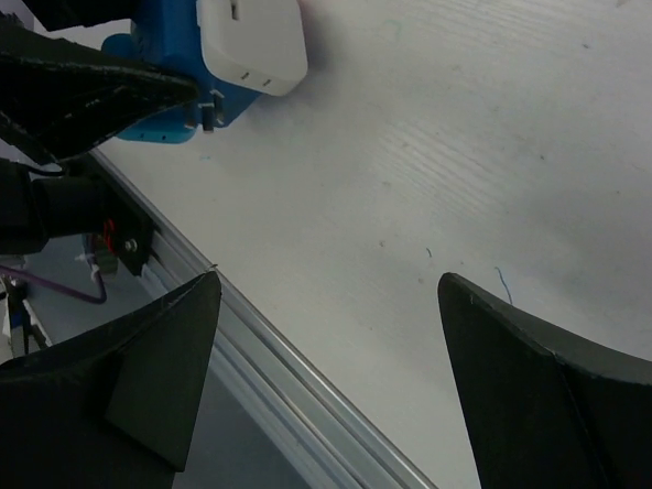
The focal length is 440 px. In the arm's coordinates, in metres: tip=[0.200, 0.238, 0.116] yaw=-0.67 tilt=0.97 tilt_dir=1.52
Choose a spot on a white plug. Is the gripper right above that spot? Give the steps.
White plug: at (249, 15)
Spot straight below the gripper: (460, 244)
Error right in the image ≈ -0.085 m
Error up in the image ≈ 0.115 m
Image right, in the arm's axes = (cos(yaw), sin(yaw)) = (cos(-0.67), sin(-0.67)) = (0.784, -0.621)
Image up, in the arm's axes = (-sin(yaw), cos(yaw)) = (0.621, 0.784)
Move = error right * image right + error up * image up = -0.085 * (0.784, -0.621) + 0.115 * (0.621, 0.784) = (0.005, 0.143) m
Target = tip + move = (0.200, 0.238) + (0.005, 0.143) = (0.205, 0.381) m
Distance to move = sqrt(0.005^2 + 0.143^2) = 0.143 m
Lined up (within 0.02 m)? 0.143 >= 0.02, so no
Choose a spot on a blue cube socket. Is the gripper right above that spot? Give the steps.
Blue cube socket: at (163, 37)
Spot straight below the gripper: (460, 244)
Error right in the image ≈ -0.107 m
Error up in the image ≈ 0.101 m
Image right, in the arm's axes = (cos(yaw), sin(yaw)) = (cos(-0.67), sin(-0.67)) = (0.784, -0.621)
Image up, in the arm's axes = (-sin(yaw), cos(yaw)) = (0.621, 0.784)
Move = error right * image right + error up * image up = -0.107 * (0.784, -0.621) + 0.101 * (0.621, 0.784) = (-0.021, 0.146) m
Target = tip + move = (0.200, 0.238) + (-0.021, 0.146) = (0.179, 0.384) m
Distance to move = sqrt((-0.021)^2 + 0.146^2) = 0.148 m
Lined up (within 0.02 m)? 0.148 >= 0.02, so no
